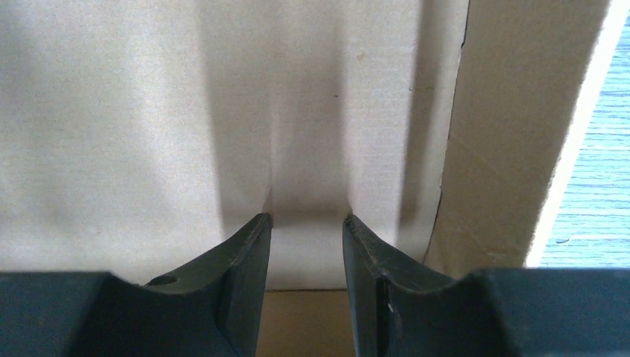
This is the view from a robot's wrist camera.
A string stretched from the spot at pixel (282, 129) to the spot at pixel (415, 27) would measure 6.2 cm.
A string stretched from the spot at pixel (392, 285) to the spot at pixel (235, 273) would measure 3.9 cm.
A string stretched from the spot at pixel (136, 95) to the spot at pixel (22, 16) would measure 4.5 cm.
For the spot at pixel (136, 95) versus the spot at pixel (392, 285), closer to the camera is the spot at pixel (392, 285).
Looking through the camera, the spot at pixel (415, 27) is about 11.6 cm away.
